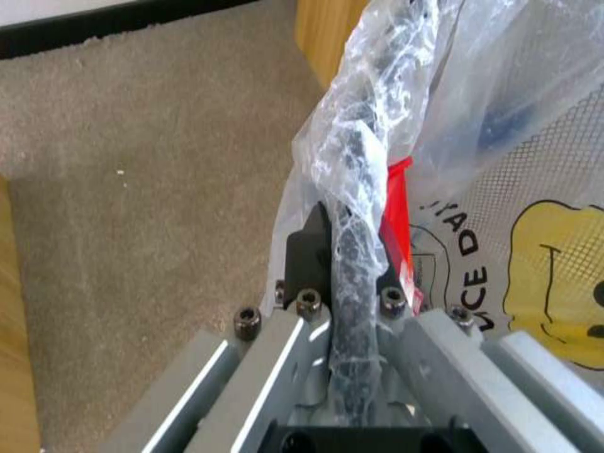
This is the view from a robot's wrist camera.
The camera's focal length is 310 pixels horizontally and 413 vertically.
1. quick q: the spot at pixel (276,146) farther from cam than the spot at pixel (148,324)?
Yes
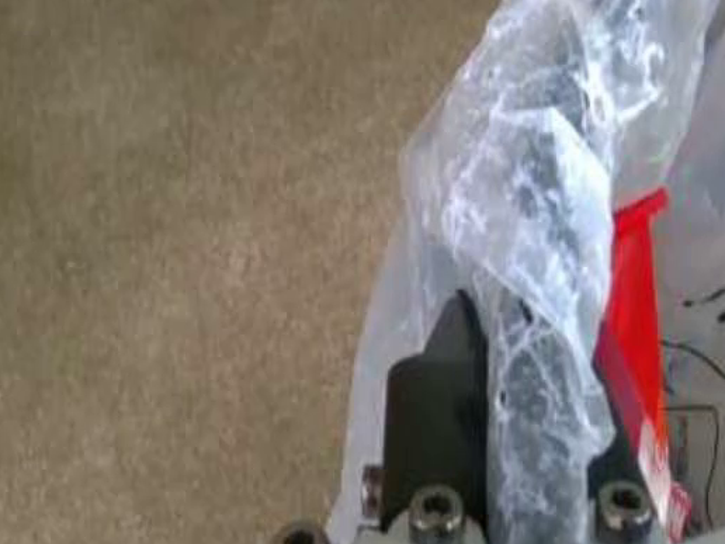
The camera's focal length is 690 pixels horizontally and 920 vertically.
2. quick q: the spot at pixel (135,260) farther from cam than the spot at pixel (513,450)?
Yes
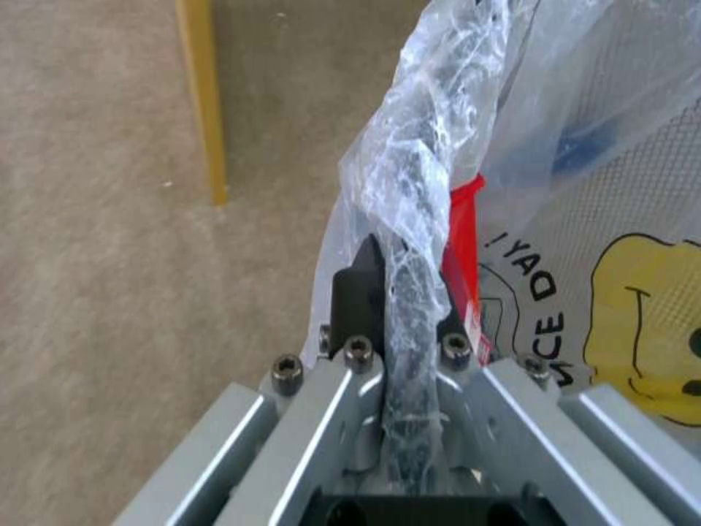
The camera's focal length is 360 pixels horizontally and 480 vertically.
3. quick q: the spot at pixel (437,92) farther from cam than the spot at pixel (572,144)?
No
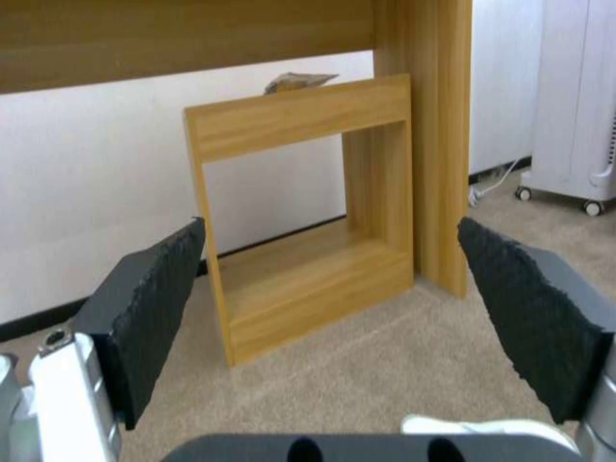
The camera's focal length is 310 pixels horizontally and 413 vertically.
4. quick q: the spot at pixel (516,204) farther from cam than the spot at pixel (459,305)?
Yes
